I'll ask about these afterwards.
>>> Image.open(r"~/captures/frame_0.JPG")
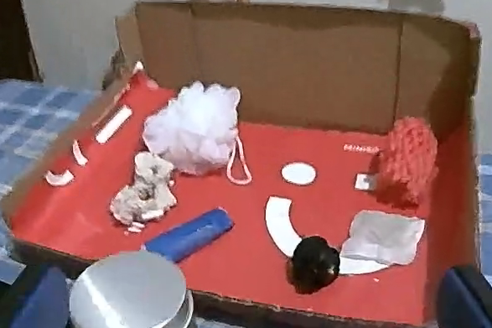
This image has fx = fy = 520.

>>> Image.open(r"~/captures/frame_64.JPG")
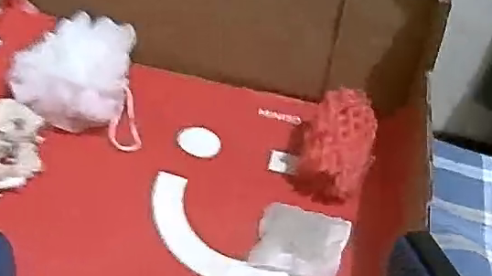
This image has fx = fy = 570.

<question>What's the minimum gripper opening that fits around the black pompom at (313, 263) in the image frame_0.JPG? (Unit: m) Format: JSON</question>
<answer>{"estimate_m": 0.037}</answer>
